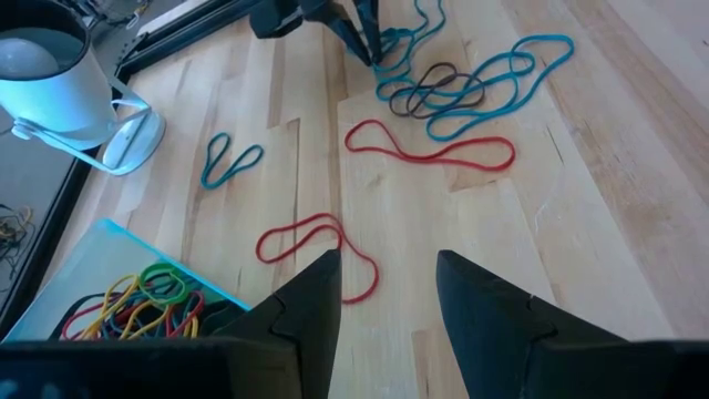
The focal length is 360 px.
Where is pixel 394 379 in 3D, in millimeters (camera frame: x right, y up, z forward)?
(23, -108, 218)

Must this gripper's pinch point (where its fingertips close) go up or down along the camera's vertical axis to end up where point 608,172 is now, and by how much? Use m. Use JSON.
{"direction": "up", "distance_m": 0.038}

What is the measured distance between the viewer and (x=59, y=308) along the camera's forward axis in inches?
12.15

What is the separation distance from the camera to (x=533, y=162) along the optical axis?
24.9 centimetres

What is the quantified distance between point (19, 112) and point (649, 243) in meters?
0.55

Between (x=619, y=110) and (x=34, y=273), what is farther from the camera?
(x=34, y=273)

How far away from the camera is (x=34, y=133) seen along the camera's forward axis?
0.39 meters

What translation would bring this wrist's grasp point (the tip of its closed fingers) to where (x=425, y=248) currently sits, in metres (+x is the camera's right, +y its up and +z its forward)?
(0.037, -0.013, 0.141)

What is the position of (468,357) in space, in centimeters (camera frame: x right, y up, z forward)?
(2.6, -3.6, 8.3)

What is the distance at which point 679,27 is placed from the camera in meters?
0.25

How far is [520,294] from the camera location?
0.248ft

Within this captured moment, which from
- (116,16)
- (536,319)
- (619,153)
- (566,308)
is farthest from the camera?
(116,16)

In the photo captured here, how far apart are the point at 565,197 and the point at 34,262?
1.878 ft

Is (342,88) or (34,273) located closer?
(342,88)

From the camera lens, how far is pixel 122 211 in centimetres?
43.3

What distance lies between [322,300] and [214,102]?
0.46m

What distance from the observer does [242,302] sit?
0.955 ft

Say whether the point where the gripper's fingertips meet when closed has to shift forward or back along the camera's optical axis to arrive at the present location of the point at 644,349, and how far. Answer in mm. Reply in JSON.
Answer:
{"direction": "back", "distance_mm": 71}

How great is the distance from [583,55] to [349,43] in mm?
205

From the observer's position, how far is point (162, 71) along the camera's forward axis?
59.0 centimetres

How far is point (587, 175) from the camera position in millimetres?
230

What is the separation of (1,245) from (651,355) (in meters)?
3.26

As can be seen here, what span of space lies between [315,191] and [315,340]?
0.26m

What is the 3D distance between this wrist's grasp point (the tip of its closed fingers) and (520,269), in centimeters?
14.3

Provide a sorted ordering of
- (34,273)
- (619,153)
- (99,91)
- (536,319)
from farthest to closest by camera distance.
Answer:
(34,273)
(99,91)
(619,153)
(536,319)

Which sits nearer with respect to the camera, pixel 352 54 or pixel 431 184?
pixel 431 184

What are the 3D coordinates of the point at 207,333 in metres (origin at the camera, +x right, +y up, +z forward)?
(-0.115, -0.100, 0.272)
